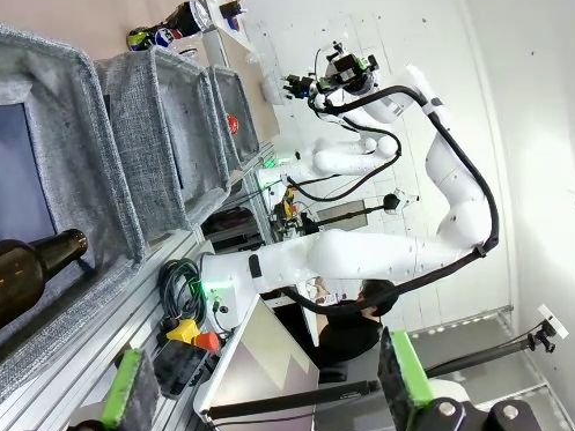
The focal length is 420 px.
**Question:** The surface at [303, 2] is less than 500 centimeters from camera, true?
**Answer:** Yes.

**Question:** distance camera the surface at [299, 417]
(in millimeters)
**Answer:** That's 1036 millimeters.

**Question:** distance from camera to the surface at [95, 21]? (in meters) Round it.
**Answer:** The surface at [95, 21] sits about 0.51 meters away.

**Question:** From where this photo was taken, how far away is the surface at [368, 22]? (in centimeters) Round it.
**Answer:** It's 311 centimeters away.

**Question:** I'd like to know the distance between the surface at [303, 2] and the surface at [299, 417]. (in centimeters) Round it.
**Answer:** Straight line: 309 centimeters.

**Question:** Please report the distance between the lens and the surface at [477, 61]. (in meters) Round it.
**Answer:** Looks like 3.07 meters.

